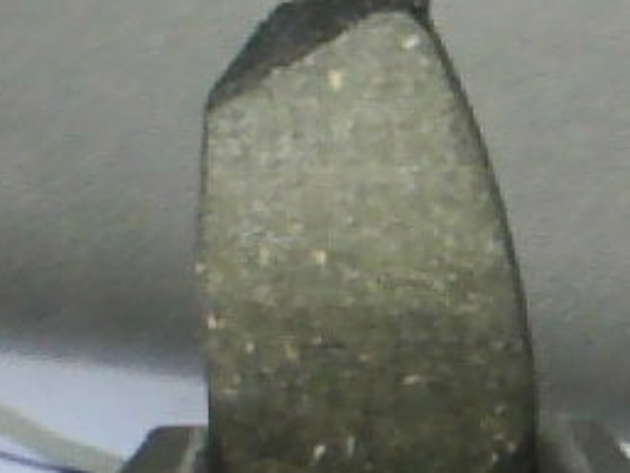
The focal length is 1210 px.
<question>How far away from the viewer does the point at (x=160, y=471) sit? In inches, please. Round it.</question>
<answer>That's 4 in.</answer>
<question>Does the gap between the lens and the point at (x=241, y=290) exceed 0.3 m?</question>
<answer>no</answer>
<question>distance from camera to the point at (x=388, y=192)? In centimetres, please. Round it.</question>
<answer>Maybe 12 cm.</answer>
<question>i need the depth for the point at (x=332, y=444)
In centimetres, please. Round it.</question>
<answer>About 12 cm.</answer>
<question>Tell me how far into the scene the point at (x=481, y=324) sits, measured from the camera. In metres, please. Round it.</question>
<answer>Roughly 0.12 m.</answer>
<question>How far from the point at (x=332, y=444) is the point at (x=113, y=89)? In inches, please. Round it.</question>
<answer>Roughly 11 in in a straight line.</answer>
